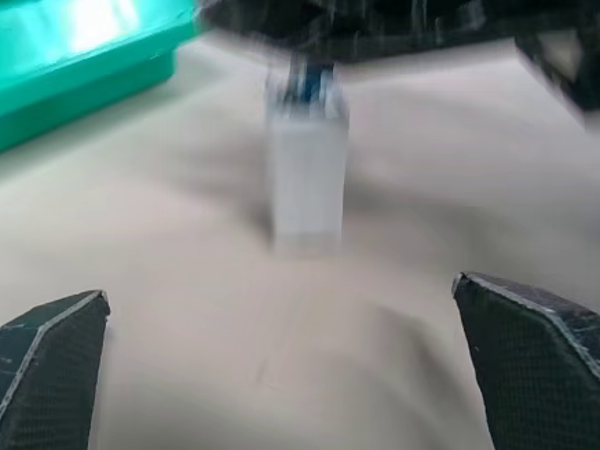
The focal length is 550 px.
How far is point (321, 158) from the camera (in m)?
0.12
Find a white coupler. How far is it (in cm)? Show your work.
Position in the image: (304, 169)
Edges: (267, 156), (346, 156)
Size in pixels = 346 - 267 = 79 px
Actual size ≈ 1.8 cm
Distance = focal length × actual size / size in pixels = 550 × 1.8 / 79 = 12.5 cm
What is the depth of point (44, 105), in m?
0.17
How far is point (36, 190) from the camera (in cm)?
15.8
